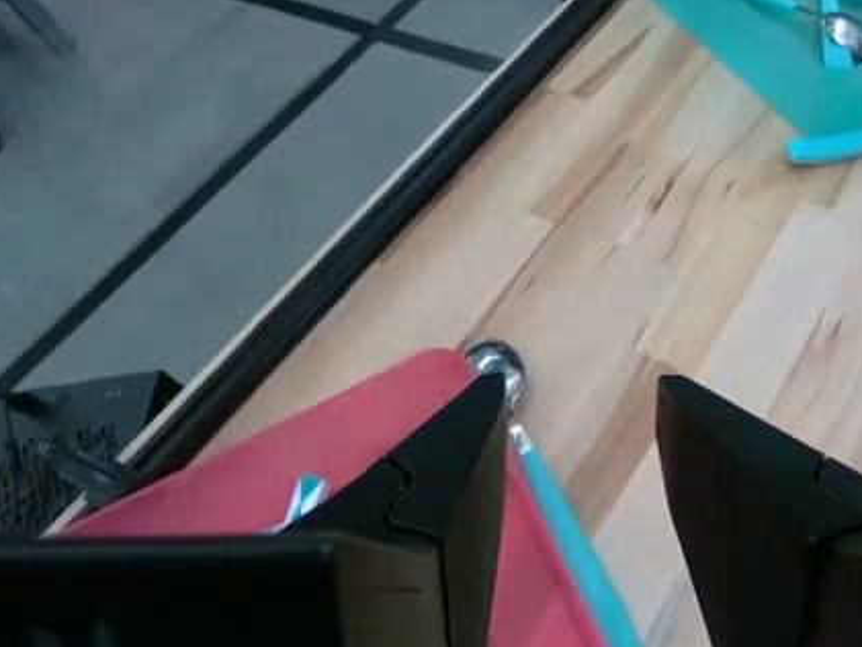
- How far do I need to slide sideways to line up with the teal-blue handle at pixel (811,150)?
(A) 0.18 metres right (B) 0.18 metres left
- A
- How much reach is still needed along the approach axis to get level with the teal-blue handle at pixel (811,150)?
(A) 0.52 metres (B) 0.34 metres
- B
